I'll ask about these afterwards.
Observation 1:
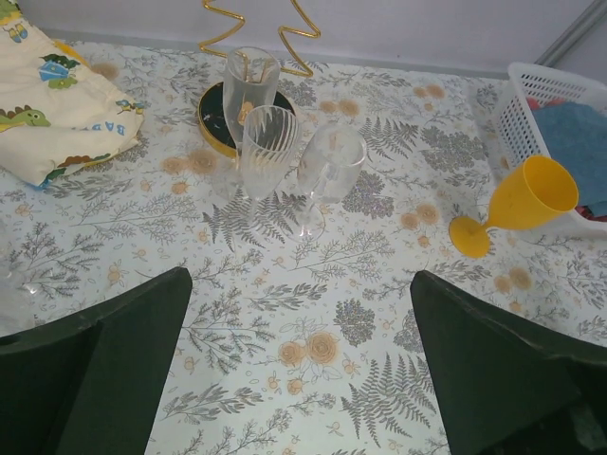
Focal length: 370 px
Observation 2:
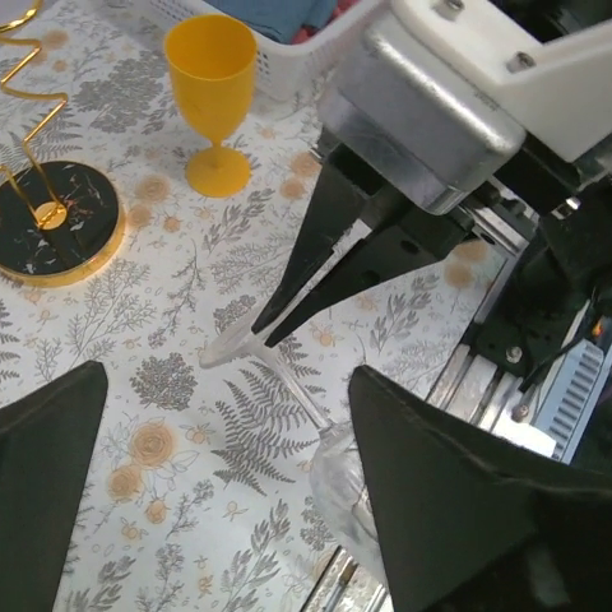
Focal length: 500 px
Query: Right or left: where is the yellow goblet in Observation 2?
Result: left
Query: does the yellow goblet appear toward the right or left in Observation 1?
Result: right
